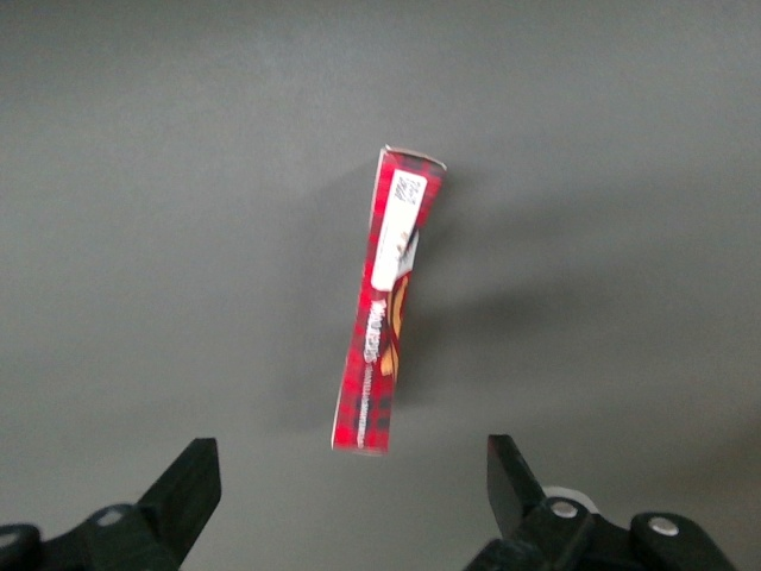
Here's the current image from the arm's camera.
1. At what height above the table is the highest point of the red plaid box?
0.103 m
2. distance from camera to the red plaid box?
0.286 m
